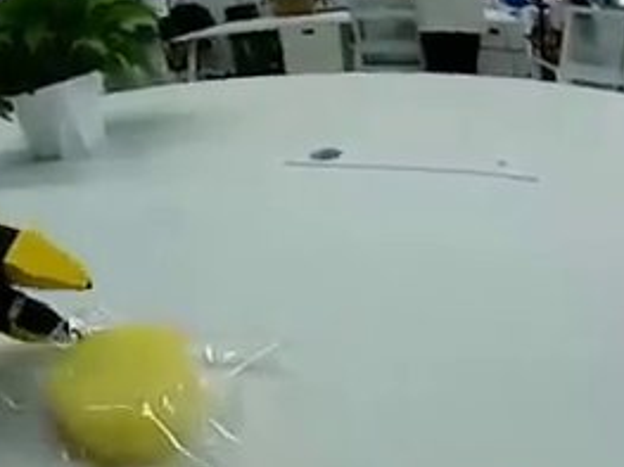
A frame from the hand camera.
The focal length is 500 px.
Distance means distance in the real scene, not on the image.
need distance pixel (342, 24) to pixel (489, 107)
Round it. That's roughly 249 centimeters.
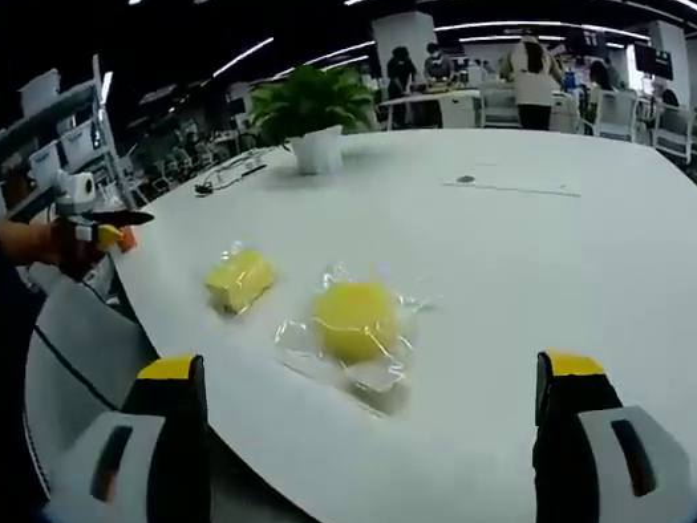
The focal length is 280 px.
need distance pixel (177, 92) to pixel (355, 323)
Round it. That's roughly 646 centimeters.
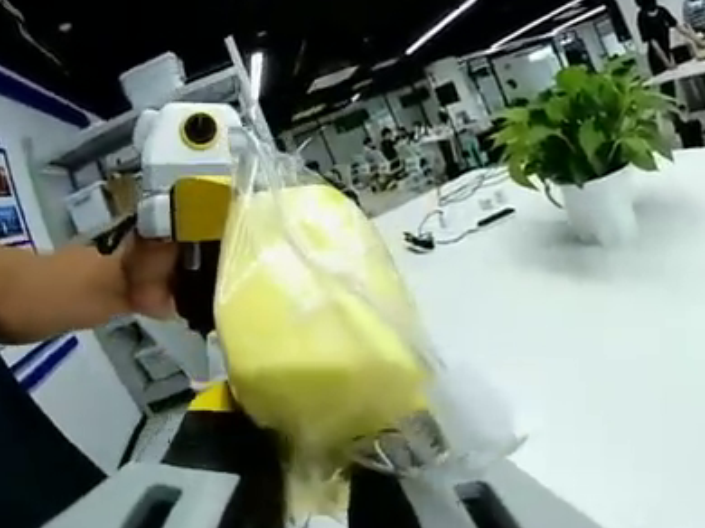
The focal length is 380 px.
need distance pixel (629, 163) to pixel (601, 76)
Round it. That's roughly 16 centimeters.
